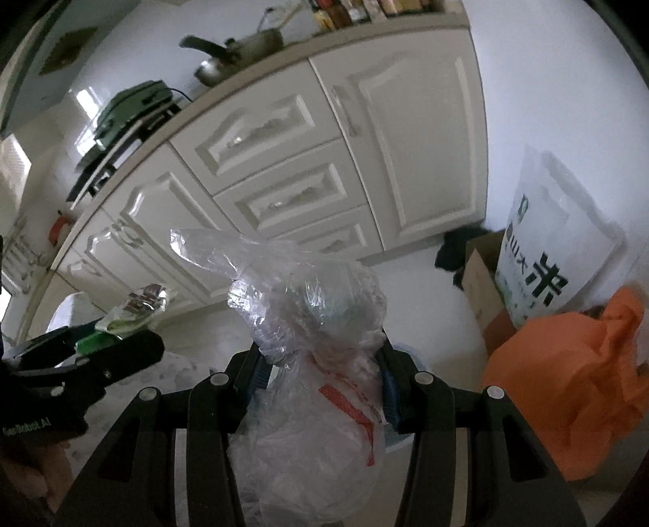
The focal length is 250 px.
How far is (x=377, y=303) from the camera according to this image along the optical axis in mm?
100

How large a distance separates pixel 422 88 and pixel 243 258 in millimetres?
611

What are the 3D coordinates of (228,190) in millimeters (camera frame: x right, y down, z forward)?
(-252, -209, 647)

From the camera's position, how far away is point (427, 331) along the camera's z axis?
0.717m

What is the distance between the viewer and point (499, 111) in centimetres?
41.0

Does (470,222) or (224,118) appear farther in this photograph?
(470,222)

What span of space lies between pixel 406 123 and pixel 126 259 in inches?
43.20

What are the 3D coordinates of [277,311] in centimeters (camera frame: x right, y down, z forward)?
(-1.5, 1.7, 9.0)

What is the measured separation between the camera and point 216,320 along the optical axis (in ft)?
3.808

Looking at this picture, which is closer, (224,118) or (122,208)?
(224,118)

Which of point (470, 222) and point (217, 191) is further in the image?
point (470, 222)

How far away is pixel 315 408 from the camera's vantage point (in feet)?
0.246

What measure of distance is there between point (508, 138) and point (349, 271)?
2.140ft

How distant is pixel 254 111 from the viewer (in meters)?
0.486

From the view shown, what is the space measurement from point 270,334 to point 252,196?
25.38 inches

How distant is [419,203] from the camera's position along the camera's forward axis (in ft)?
2.362

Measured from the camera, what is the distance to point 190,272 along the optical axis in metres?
0.902
